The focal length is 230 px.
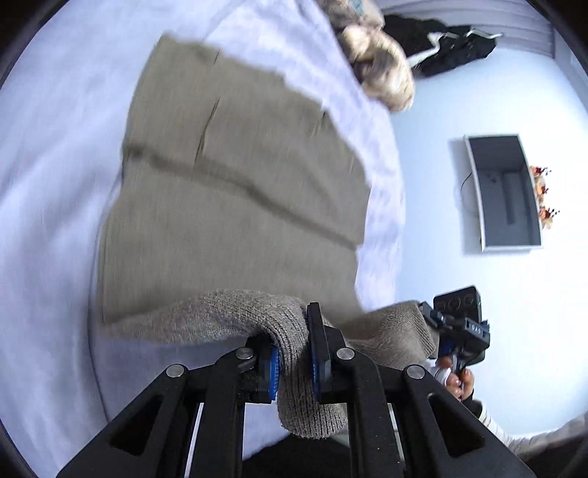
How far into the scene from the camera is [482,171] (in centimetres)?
102.3

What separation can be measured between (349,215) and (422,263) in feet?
3.744

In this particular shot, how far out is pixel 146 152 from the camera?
16.3cm

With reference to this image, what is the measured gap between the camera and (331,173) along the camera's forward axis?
0.390 meters

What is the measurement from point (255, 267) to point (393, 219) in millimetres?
473

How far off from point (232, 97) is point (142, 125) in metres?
0.122

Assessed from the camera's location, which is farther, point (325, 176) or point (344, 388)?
point (325, 176)

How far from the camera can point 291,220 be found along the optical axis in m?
0.317

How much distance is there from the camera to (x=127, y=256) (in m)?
0.159

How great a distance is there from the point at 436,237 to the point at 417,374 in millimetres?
1475

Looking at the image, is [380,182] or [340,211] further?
[380,182]

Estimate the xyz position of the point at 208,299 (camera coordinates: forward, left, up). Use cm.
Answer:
(11.8, 4.8, -2.8)

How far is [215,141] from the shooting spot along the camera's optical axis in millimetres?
220

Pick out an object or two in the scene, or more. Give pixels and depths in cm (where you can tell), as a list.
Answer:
- pale lilac fleece blanket (55, 166)
- fluffy beige garment (382, 70): 46.9 cm
- taupe knitted sweater (235, 191): 24.9 cm
- grey box (504, 191)

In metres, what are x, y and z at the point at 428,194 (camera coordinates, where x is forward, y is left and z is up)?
(1.300, -0.879, 0.362)

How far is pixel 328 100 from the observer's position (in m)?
0.396

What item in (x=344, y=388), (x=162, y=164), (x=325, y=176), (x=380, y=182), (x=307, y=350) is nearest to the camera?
(x=344, y=388)

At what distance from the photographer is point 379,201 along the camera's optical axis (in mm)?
552
